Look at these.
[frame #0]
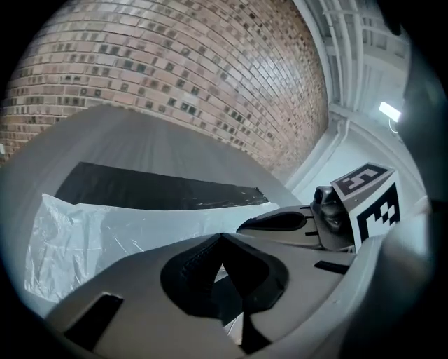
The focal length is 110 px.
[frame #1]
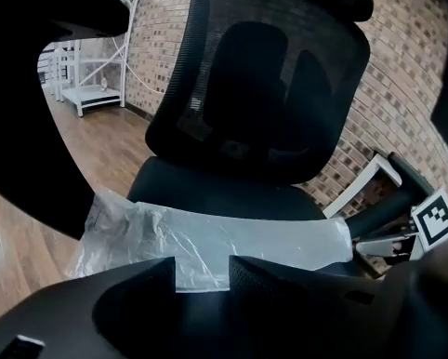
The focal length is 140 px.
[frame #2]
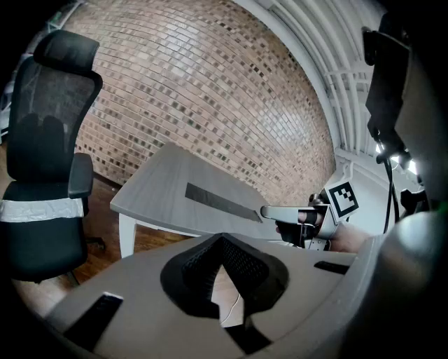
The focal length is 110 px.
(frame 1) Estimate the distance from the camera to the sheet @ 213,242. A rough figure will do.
In camera coordinates, the sheet @ 213,242 has a depth of 192 mm.
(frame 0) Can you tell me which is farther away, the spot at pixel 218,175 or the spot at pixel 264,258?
Given the spot at pixel 218,175 and the spot at pixel 264,258, the farther one from the lens is the spot at pixel 218,175.
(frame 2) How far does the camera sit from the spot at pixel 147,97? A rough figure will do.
Measured from the camera, the spot at pixel 147,97 is 604 mm away.
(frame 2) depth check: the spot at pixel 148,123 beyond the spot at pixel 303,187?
No.
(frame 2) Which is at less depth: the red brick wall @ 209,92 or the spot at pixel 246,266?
Of the red brick wall @ 209,92 and the spot at pixel 246,266, the one in front from the camera's view is the spot at pixel 246,266.
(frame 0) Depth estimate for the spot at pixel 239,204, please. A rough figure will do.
The depth of the spot at pixel 239,204 is 249 mm.
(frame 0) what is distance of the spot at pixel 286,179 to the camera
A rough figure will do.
The distance from the camera to the spot at pixel 286,179 is 2322 mm.
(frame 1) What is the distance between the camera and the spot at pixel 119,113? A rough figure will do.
The depth of the spot at pixel 119,113 is 1291 mm.
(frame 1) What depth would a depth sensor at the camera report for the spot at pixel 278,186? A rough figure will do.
Looking through the camera, the spot at pixel 278,186 is about 378 mm away.
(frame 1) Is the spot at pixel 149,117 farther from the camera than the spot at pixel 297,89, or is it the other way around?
When the spot at pixel 149,117 and the spot at pixel 297,89 are compared by camera distance, the farther is the spot at pixel 149,117.
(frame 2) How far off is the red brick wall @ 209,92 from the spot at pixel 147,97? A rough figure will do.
A string stretched from the spot at pixel 147,97 to the red brick wall @ 209,92 would measure 508 mm.
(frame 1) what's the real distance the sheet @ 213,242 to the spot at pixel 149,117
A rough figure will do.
distance from the sheet @ 213,242 to the spot at pixel 149,117 is roughly 1591 mm
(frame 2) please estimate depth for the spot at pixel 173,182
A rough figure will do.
From the lens, the spot at pixel 173,182 is about 411 mm away.
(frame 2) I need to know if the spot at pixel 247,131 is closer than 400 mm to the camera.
No.
